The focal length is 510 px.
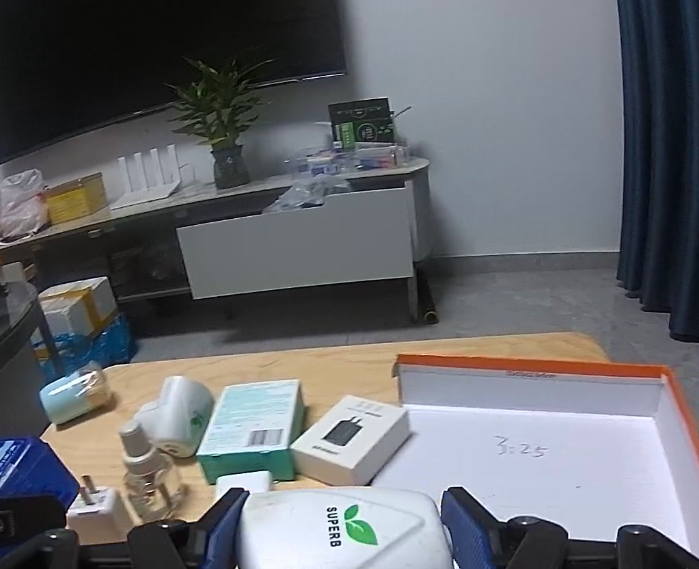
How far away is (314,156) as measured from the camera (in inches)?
57.76

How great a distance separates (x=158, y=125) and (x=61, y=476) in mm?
1695

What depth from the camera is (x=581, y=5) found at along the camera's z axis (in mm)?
1386

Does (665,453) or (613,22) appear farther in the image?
(613,22)

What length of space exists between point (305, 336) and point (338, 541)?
1.388 metres

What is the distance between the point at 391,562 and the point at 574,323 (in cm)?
142.3

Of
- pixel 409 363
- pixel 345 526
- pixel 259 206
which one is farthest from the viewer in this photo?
pixel 259 206

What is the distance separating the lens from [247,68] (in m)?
1.438

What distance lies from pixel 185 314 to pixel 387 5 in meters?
1.259

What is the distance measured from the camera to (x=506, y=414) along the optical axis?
0.392 meters

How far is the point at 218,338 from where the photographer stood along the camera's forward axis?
5.070ft

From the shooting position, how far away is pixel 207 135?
1.438m

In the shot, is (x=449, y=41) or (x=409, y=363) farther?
(x=449, y=41)

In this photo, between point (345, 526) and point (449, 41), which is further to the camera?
point (449, 41)

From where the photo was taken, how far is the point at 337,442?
346 mm

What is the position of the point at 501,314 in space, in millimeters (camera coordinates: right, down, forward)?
(449, 81, 1465)

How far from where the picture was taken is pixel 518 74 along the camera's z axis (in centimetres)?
151.2

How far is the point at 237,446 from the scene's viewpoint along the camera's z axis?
0.343 metres

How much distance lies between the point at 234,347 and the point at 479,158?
991 millimetres

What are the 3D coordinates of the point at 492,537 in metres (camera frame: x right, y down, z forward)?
(0.029, 0.049, 0.089)

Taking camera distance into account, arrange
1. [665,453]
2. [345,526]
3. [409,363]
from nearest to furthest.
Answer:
[345,526], [665,453], [409,363]

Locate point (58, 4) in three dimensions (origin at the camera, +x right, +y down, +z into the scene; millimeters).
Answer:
(-1013, -1064, 1417)

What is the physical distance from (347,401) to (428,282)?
54.93 inches
